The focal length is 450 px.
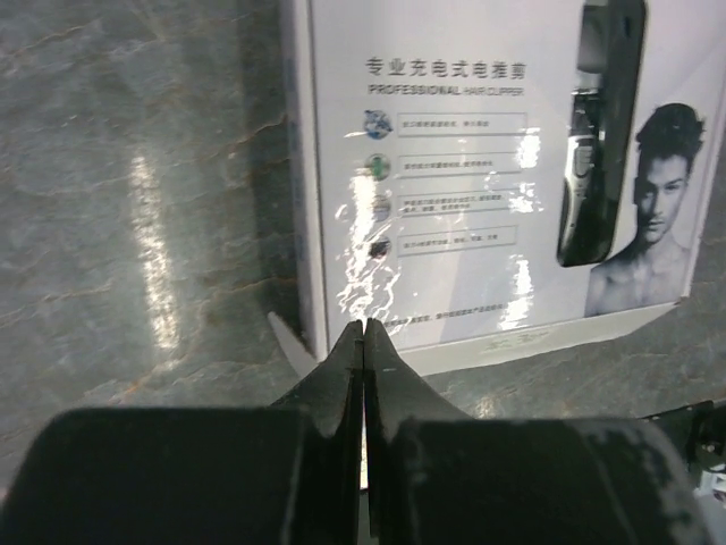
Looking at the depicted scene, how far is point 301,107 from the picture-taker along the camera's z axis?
19.9 centimetres

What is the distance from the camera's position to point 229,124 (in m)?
0.247

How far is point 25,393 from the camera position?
25.3 centimetres

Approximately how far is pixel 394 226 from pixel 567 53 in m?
0.130

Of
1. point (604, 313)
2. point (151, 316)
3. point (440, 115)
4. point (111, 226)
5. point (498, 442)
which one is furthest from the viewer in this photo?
point (604, 313)

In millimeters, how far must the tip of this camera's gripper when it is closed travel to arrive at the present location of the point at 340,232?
83

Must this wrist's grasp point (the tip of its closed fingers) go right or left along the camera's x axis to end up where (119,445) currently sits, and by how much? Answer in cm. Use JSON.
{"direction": "left", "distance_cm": 1.7}

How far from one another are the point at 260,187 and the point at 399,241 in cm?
9.2

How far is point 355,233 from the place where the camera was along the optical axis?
0.224m

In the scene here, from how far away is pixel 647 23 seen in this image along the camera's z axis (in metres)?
0.243

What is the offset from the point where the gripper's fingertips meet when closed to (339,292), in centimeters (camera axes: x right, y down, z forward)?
(-1.4, -0.9, 8.2)

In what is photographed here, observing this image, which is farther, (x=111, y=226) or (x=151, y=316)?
(x=151, y=316)

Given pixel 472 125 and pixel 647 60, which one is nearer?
pixel 472 125

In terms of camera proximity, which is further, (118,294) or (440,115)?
(118,294)

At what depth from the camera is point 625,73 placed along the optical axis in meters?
0.248

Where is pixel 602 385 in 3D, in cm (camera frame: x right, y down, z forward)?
(21.6, 10.3, 40.7)

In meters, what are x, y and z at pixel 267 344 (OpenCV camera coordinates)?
(-0.067, 0.046, 0.291)

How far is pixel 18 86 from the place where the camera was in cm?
21.3

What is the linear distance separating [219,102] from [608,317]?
0.281 meters

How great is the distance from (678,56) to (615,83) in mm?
47

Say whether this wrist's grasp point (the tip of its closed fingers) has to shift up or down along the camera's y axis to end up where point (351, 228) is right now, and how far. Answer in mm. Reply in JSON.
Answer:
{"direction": "up", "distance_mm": 41}

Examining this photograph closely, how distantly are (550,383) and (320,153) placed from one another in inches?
11.59

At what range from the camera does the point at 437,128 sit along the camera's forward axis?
0.729 ft

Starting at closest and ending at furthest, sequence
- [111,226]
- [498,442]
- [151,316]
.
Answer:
1. [498,442]
2. [111,226]
3. [151,316]

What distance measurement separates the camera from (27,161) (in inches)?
8.76

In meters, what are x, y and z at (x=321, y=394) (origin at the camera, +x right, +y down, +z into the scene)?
(-0.009, 0.023, 0.086)

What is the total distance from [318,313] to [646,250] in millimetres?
221
